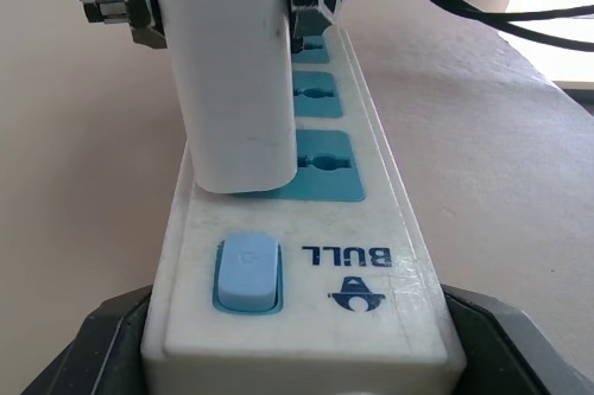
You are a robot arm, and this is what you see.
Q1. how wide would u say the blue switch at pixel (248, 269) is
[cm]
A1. Approx. 1.2 centimetres.

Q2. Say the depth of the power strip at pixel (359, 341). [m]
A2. Approx. 0.082 metres.

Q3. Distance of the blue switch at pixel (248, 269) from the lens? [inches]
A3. Approx. 3.5 inches.

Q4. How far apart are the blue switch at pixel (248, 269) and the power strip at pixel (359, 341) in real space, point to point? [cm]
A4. Approx. 2.4 centimetres.

